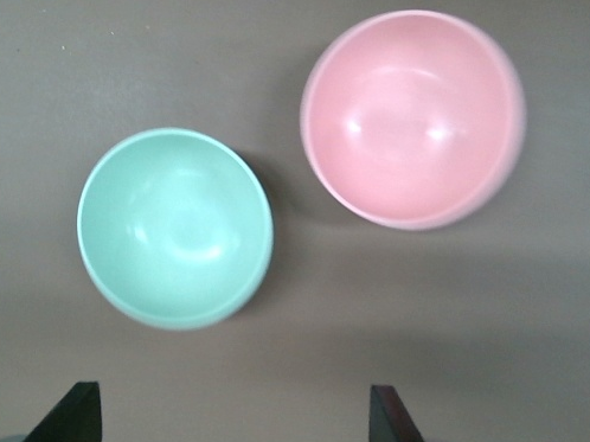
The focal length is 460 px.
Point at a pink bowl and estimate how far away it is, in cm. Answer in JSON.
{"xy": [411, 119], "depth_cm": 33.1}
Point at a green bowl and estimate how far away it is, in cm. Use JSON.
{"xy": [174, 228], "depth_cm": 36.0}
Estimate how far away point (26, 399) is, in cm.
39.6
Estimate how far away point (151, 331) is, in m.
0.380
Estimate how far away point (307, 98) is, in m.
0.294
